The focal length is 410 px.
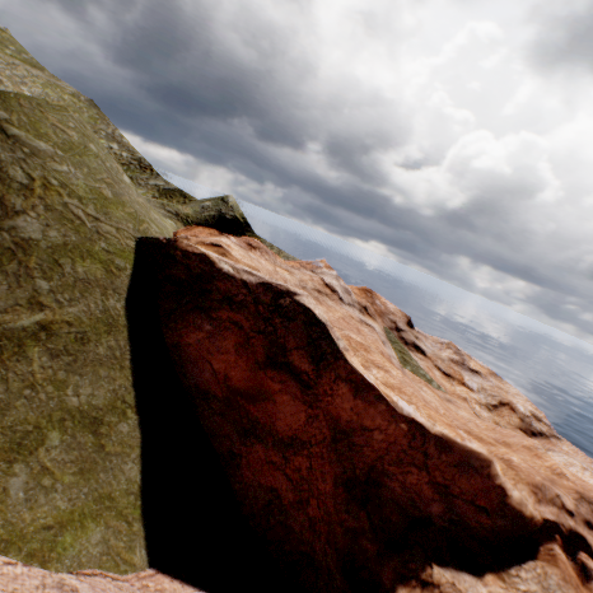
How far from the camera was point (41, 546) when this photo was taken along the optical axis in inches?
442

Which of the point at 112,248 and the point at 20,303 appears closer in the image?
the point at 20,303

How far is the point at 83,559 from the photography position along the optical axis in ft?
38.6

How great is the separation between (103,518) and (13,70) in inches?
2140

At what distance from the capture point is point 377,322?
33.6 m

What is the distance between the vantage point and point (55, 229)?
18.0 m

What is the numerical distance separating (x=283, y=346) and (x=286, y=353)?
368mm

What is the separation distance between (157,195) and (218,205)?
858cm

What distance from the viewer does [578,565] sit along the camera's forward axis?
2022cm

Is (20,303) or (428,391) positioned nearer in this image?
(20,303)

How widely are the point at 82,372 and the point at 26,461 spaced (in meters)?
3.95

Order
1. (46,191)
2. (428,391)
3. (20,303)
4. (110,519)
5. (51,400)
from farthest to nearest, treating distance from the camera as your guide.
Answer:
(428,391) > (46,191) > (20,303) > (51,400) > (110,519)

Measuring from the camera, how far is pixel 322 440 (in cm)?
1725

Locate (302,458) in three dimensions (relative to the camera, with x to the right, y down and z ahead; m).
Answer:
(0.24, 7.14, 17.20)

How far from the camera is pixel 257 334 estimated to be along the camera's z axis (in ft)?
64.2

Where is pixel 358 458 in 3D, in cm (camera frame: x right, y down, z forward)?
(275, 734, 1784)

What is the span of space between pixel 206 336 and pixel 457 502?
14.4m

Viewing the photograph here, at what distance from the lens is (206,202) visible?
42.5m

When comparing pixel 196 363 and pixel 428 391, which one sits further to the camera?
pixel 428 391

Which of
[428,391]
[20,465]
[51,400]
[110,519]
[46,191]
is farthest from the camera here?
[428,391]

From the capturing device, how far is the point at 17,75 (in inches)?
1848

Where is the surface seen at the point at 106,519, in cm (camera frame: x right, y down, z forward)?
(-662, 780, 1307)

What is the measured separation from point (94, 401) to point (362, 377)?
36.8 ft
